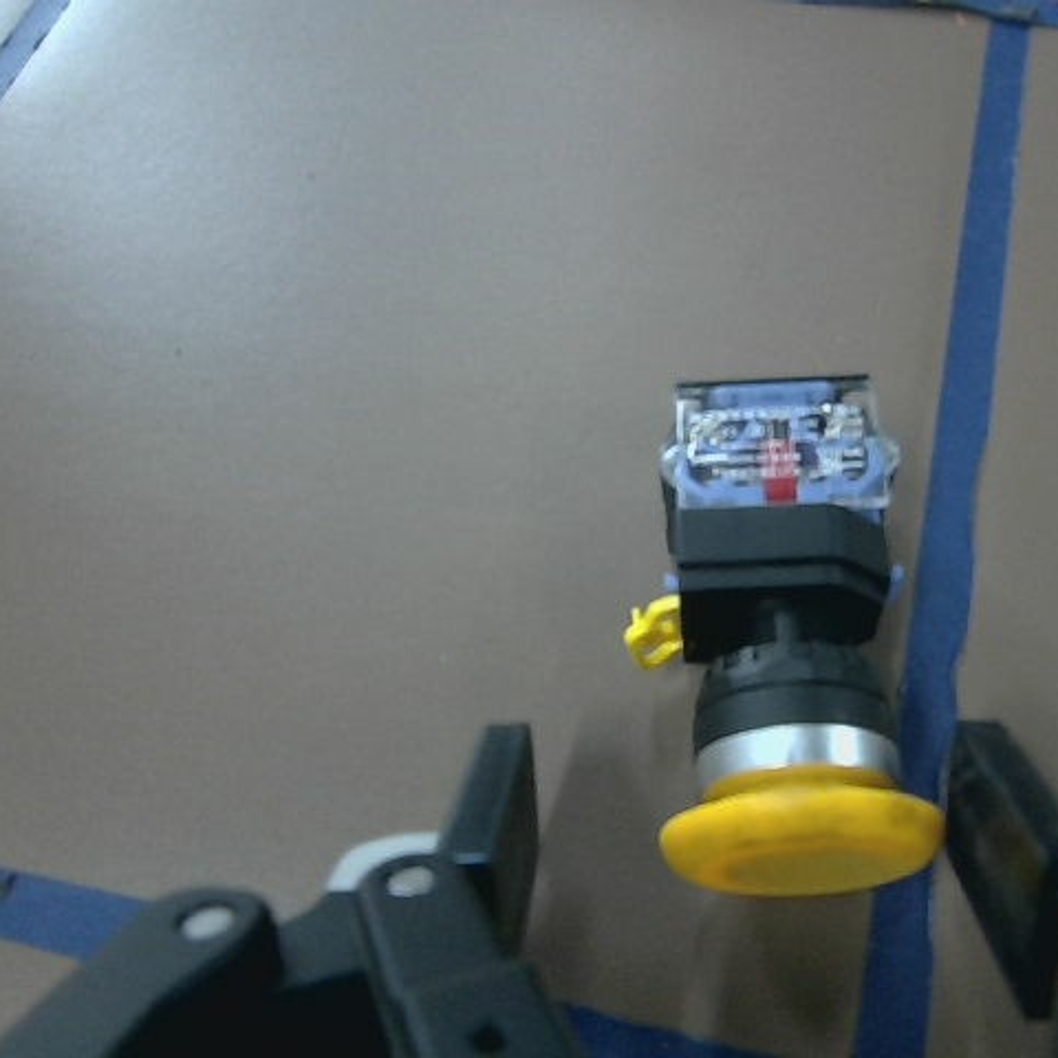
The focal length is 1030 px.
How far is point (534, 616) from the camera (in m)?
0.183
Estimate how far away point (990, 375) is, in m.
0.202
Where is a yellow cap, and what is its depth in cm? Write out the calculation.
Position in the image: (810, 832)
Edges: (662, 830), (942, 830)
Size in pixels = 942 - 662 = 280 px
Actual size ~ 3.6 cm
Depth = focal length * actual size / size in pixels = 1030 * 3.6 / 280 = 13.2 cm
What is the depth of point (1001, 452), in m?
0.194
